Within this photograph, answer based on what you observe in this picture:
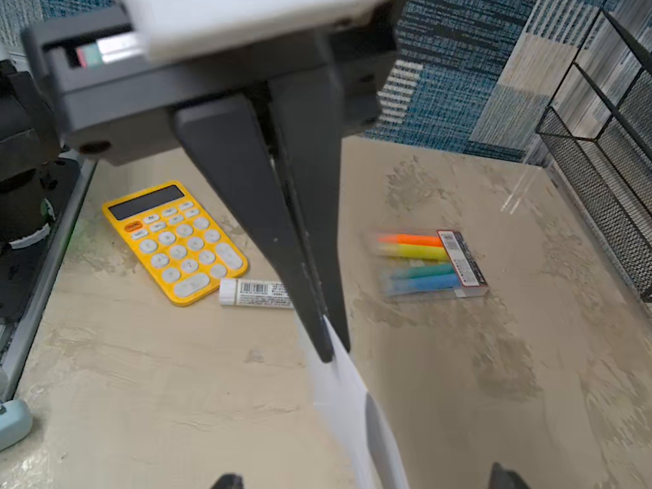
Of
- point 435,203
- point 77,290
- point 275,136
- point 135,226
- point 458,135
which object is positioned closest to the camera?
point 275,136

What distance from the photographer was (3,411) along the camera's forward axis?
1.041ft

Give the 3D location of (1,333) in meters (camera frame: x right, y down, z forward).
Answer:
(-0.262, 0.069, 0.379)

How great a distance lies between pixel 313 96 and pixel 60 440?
0.333 metres

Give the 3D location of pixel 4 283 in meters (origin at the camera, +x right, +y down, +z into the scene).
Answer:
(-0.273, 0.032, 0.400)

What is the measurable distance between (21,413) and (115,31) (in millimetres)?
302

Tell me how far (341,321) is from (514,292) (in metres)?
0.469

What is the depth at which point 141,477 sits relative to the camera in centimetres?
32.5

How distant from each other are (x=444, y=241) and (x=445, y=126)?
314 millimetres

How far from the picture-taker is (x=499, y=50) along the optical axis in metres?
0.688

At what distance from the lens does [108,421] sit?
34.7 centimetres

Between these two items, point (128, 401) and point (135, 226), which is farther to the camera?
point (135, 226)

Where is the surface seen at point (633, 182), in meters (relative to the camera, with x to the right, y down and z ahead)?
(0.476, -0.090, 0.623)

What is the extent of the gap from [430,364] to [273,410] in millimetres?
167

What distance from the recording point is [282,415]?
1.225ft

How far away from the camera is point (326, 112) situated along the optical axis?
4.72 inches

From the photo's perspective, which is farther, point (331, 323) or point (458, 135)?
point (458, 135)

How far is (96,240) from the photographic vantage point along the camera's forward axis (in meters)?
0.457

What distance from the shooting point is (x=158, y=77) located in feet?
0.371

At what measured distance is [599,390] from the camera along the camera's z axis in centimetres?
45.7

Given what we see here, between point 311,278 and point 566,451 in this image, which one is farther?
point 566,451

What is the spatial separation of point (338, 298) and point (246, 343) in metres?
0.301

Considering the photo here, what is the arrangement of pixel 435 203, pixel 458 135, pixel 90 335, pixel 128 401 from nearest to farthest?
pixel 128 401 → pixel 90 335 → pixel 435 203 → pixel 458 135
